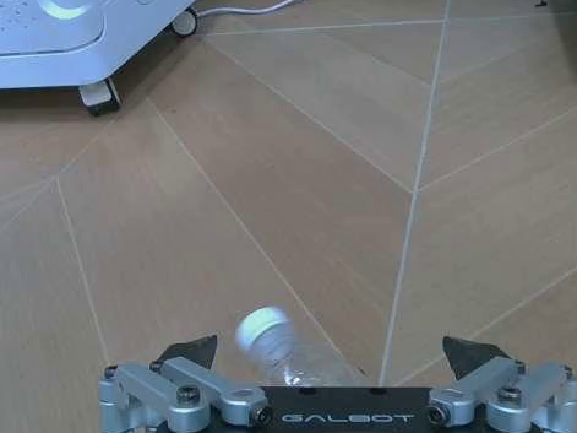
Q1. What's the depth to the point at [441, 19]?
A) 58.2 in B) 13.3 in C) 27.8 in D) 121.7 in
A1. C

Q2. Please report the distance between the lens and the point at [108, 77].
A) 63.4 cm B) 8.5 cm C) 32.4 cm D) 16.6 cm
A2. A

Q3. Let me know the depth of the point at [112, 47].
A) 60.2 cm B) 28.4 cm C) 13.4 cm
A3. A

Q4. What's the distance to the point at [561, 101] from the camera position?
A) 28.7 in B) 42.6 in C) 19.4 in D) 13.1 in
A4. C

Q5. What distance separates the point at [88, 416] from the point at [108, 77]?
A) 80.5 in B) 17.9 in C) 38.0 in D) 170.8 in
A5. B

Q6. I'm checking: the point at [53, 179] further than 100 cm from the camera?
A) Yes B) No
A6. B

